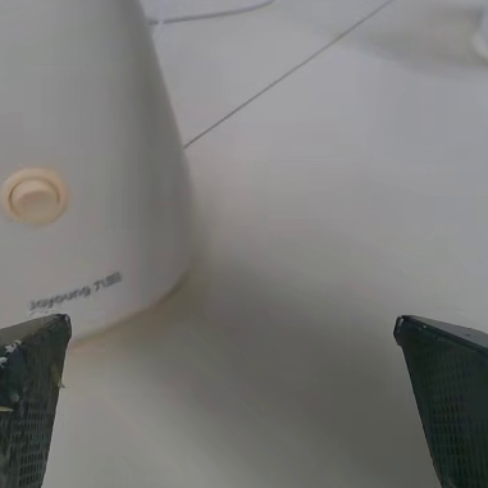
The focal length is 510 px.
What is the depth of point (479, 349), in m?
0.074
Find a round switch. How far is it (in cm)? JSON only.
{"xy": [35, 194], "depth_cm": 17.5}
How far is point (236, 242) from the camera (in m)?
0.262
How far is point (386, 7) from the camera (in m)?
0.416
